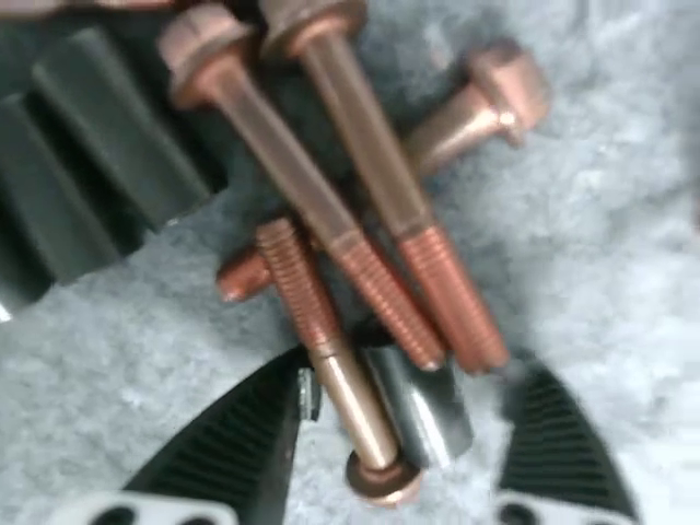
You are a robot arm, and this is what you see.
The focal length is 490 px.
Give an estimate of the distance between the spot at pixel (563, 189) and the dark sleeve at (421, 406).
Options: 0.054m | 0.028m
0.054m
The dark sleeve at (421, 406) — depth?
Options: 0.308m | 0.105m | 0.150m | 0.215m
0.105m
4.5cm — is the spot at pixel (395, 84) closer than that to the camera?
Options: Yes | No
No
